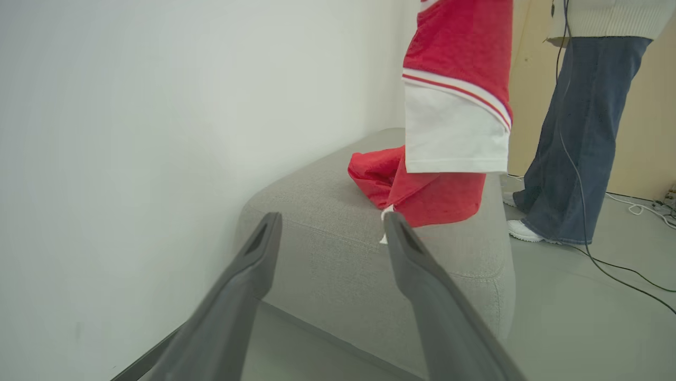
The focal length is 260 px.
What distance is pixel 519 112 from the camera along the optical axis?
1584 millimetres

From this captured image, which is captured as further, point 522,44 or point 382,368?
point 522,44

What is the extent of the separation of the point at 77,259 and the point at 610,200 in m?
2.185

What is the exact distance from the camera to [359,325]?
0.454 meters

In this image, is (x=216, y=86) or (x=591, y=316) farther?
(x=591, y=316)

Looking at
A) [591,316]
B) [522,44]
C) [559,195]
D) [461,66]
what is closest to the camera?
[461,66]

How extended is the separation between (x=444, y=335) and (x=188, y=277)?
0.648 m

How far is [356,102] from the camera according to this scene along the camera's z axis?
1.067 m

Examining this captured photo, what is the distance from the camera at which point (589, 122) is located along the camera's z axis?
2.478 ft

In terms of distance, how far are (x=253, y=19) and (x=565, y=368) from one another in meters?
1.054

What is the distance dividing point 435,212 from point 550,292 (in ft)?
2.332

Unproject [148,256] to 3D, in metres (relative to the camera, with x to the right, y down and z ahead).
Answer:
(-0.357, 0.139, 0.481)

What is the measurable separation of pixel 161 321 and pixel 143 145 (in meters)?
0.376

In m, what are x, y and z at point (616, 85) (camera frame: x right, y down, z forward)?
(0.804, -0.280, 0.695)

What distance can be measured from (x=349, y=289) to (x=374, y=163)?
22.4 centimetres

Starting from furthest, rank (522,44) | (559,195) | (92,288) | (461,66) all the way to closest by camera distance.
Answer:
(522,44) → (559,195) → (92,288) → (461,66)

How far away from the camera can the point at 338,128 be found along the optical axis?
3.257 ft

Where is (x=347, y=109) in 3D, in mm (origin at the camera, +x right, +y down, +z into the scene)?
(44, -292, 1023)

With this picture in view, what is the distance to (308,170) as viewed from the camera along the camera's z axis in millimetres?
681

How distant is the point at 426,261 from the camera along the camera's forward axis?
0.078 metres

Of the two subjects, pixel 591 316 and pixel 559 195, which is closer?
pixel 591 316

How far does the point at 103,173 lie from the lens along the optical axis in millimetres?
389

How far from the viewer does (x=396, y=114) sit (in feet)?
5.198
